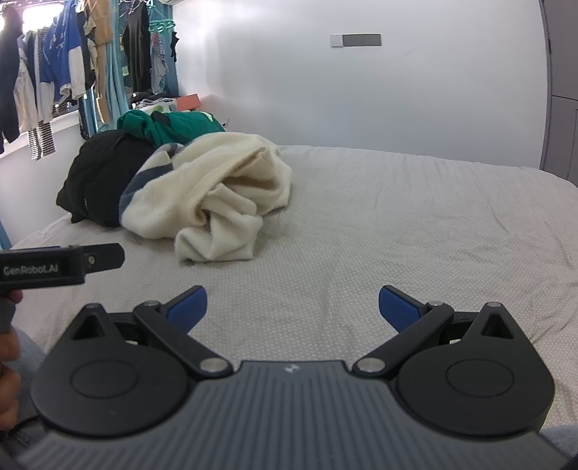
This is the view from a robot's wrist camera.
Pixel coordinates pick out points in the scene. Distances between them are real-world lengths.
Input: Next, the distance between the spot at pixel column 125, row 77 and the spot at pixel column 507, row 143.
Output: 263 cm
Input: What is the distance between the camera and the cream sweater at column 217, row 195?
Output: 39 cm
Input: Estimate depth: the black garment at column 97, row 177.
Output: 51 cm
